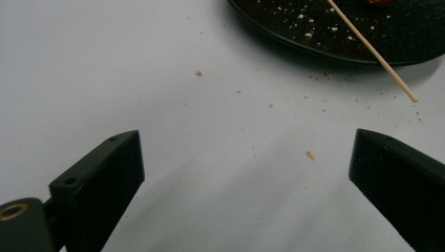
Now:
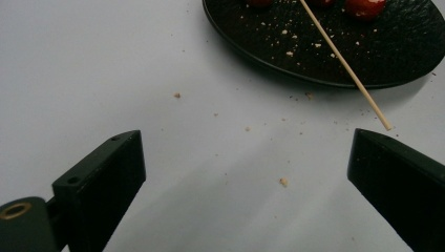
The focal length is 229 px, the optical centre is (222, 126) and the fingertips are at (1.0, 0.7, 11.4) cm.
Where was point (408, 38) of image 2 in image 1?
[421, 23]
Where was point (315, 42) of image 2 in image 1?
[332, 26]
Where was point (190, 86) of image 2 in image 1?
[211, 66]
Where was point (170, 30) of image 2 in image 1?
[187, 13]
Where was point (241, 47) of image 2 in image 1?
[263, 26]
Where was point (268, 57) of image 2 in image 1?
[288, 36]
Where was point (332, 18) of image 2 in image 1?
[345, 5]
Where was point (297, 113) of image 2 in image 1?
[318, 92]
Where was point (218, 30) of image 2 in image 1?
[238, 10]
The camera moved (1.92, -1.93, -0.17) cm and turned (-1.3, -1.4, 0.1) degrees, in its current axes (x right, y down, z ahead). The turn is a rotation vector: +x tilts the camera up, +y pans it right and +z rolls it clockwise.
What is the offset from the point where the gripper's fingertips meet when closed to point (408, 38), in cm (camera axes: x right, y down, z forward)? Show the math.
In image 1: (421, 23)
Lens distortion: small
Corrected for the turn = (421, 23) rotated by (1.3, 1.4, -0.1) degrees = (433, 14)
Disparity in x = 433 - 408 = 25 px
Pixels from centre = 433 - 222 = 211 px
Depth = (focal length * move right - pixels from centre * move ahead) / disparity = (229 * 1.92 - 211 * (-0.17)) / 25 = (439.68 - (-35.87)) / 25 = 475.55 / 25 = 19.0 cm
Right of the camera ~ 15.6 cm
Down from the camera ~ -7.4 cm
From the fingertips = (right, down, depth) - fingertips = (15.6, -7.4, 19.0) - (1.0, 0.7, 11.4) = (14.6, -8.1, 7.6) cm
Would the fingertips close on that exact spot? no
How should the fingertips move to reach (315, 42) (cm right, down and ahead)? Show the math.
In image 1: (332, 26)
Lens distortion: small
Corrected for the turn = (332, 26) rotated by (1.3, 1.4, -0.1) degrees = (340, 18)
Disparity in x = 340 - 315 = 25 px
Pixels from centre = 340 - 222 = 118 px
Depth = (focal length * move right - pixels from centre * move ahead) / disparity = (229 * 1.92 - 118 * (-0.17)) / 25 = (439.68 - (-20.06)) / 25 = 459.74 / 25 = 18.4 cm
Right of the camera = (x - centre x) * depth / focal length = (315 - 222) * 18.4 / 229 = 7.5 cm
Down from the camera = (y - centre y) * depth / focal length = (42 - 126) * 18.4 / 229 = -6.7 cm
From the fingertips = (right, down, depth) - fingertips = (7.5, -6.7, 18.4) - (1.0, 0.7, 11.4) = (6.5, -7.4, 7.0) cm
Would the fingertips close on that exact spot? no
